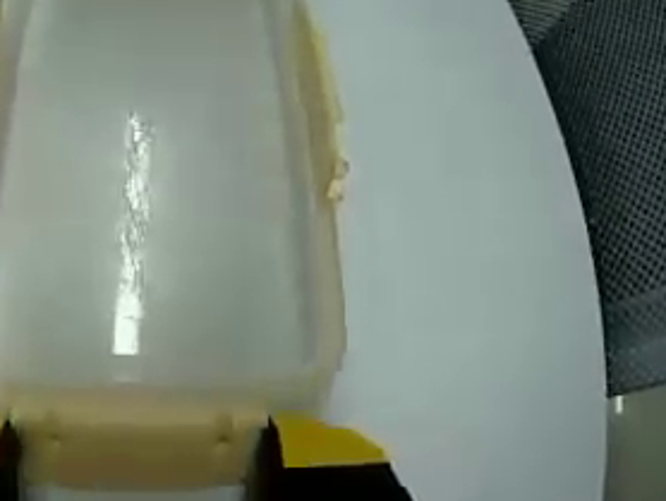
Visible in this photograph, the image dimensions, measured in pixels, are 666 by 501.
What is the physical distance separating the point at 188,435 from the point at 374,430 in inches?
2.23

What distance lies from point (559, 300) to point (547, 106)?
84mm

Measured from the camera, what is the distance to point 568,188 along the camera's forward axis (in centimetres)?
19.5

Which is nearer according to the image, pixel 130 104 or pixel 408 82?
pixel 130 104

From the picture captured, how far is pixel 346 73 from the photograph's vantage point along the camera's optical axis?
0.173 meters

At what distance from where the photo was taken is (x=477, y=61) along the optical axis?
0.200m

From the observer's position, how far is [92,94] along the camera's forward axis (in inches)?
5.11

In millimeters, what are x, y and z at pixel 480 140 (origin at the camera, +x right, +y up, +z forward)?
(58, 39, 185)

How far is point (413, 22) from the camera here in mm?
194

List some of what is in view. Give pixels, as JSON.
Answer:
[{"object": "clear plastic container", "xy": [137, 180]}]

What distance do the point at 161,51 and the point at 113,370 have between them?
97 millimetres

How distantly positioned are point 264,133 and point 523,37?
0.152 m

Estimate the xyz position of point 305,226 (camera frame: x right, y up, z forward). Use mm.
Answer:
(-8, 7, 146)

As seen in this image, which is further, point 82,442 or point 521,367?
point 521,367

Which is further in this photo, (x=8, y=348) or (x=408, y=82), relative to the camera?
(x=408, y=82)

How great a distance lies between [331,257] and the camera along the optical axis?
5.88 inches

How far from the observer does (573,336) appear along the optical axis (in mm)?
175

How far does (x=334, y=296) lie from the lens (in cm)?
14.7
